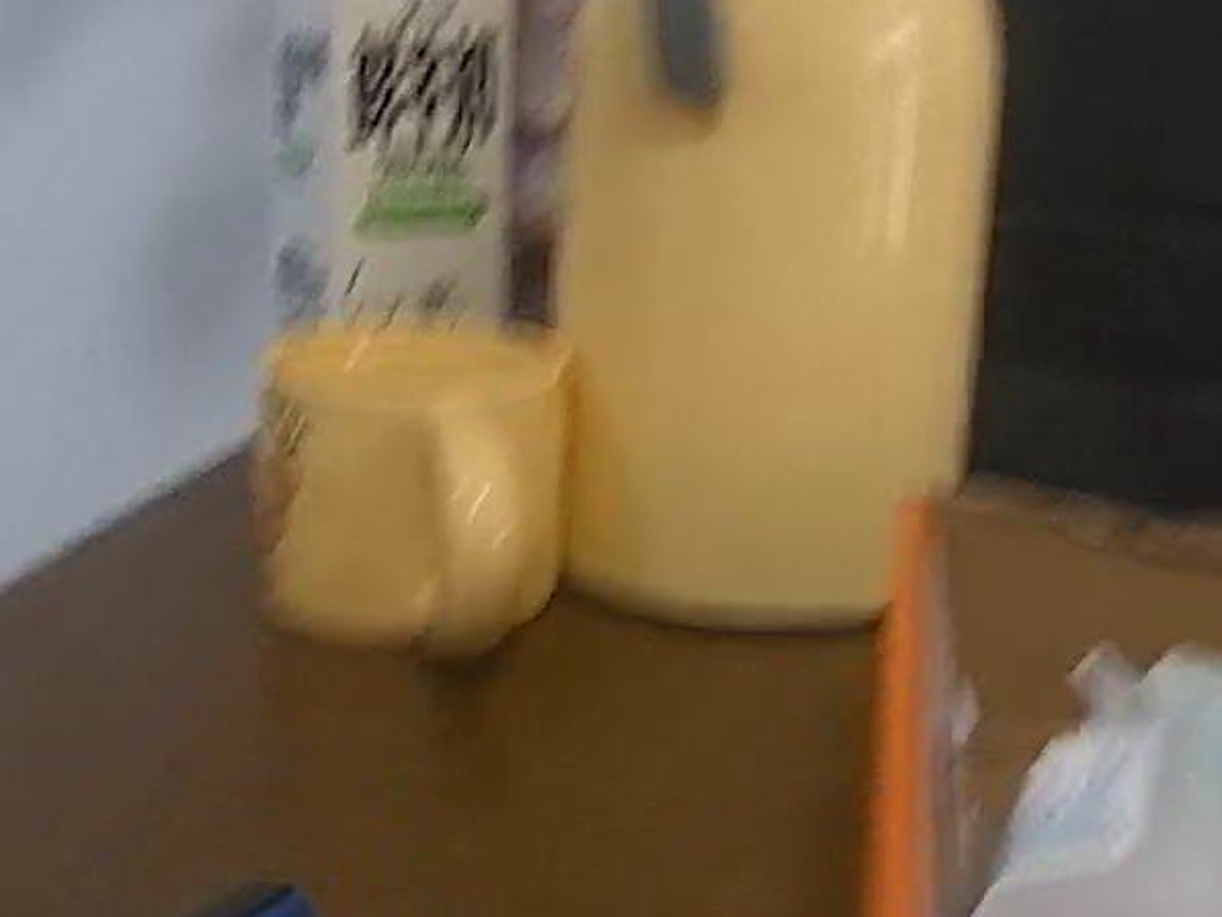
right or left: to end up in the horizontal centre of the frame, which way does the yellow mug move?
A) right
B) left
=> A)
Is the yellow mug under 6 cm wide?
A) Yes
B) No
=> B)
